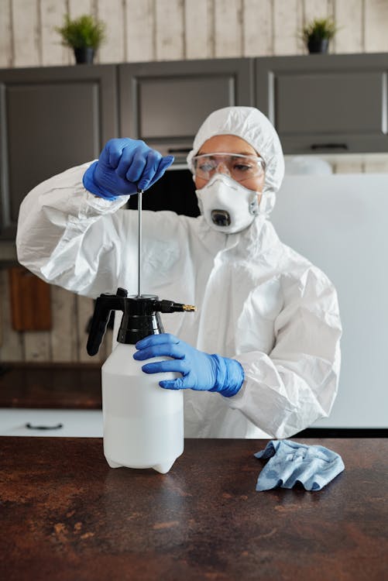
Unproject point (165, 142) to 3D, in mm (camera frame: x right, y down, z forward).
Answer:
(-112, -582, 2168)

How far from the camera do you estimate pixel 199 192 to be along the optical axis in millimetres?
1297

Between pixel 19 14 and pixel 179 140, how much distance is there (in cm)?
111

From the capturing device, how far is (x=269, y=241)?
136cm

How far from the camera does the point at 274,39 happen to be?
2.46 meters

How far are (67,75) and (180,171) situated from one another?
64 centimetres

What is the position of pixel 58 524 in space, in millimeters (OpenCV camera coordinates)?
(-174, 300, 710)

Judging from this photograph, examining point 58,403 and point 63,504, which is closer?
point 63,504

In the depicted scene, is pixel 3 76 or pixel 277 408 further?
pixel 3 76

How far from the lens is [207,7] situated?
248cm

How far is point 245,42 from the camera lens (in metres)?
2.47

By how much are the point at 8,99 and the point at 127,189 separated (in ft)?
5.01

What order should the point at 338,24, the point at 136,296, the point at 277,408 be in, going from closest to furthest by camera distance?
1. the point at 136,296
2. the point at 277,408
3. the point at 338,24

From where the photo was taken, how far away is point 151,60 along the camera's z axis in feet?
8.26

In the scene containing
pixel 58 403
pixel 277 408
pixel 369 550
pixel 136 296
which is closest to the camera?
pixel 369 550

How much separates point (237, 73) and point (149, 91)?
346 mm

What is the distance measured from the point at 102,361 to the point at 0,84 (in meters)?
1.27

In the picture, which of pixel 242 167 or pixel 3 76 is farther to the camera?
pixel 3 76

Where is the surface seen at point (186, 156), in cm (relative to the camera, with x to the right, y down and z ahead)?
(-3, -52, 214)

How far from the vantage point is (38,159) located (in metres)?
2.25

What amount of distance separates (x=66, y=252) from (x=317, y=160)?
1.23 metres

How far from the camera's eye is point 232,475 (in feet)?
2.80

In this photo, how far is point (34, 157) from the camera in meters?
2.25
